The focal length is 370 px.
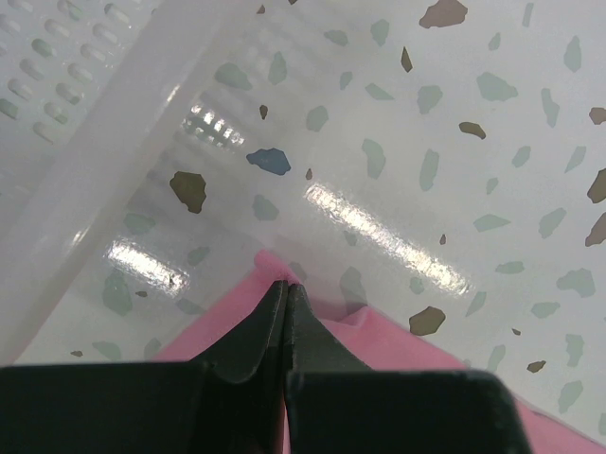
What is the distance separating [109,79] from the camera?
0.509 ft

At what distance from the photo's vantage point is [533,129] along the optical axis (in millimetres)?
176

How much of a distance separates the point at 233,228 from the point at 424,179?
0.304 feet

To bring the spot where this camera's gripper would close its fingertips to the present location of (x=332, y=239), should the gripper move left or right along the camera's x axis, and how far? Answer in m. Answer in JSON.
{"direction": "right", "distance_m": 0.019}

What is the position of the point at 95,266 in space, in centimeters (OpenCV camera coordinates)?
(-9.7, 1.6, 16.7)

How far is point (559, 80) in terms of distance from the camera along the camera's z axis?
0.174 metres

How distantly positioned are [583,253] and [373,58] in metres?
0.145

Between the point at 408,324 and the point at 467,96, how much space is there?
0.113 metres

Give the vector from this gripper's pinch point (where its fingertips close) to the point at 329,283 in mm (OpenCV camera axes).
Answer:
(18, 1, 29)

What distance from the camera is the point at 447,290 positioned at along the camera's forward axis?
0.183 meters

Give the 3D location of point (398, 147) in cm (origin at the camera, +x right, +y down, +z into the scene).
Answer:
(4.1, -3.9, 17.2)

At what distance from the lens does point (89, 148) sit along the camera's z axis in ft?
0.519

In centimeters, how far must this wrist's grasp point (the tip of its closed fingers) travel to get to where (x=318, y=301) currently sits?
3.4

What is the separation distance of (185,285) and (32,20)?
12.6 centimetres

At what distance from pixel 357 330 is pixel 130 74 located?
6.07 inches

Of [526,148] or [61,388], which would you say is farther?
[526,148]

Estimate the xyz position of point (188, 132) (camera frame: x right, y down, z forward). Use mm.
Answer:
(-53, -43, 163)

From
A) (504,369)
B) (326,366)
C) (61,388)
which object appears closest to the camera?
(61,388)

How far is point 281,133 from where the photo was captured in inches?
6.56

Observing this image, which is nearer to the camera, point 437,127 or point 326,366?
point 326,366

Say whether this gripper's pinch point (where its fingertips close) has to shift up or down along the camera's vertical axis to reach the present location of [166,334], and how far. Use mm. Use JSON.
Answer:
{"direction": "down", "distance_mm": 25}

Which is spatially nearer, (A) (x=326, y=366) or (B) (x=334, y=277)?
(A) (x=326, y=366)

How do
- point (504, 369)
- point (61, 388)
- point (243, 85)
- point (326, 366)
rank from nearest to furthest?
point (61, 388) → point (326, 366) → point (243, 85) → point (504, 369)

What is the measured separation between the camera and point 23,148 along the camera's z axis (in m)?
0.156

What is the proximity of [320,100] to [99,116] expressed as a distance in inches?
3.77

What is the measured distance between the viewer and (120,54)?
0.154 m

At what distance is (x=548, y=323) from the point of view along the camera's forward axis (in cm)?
19.0
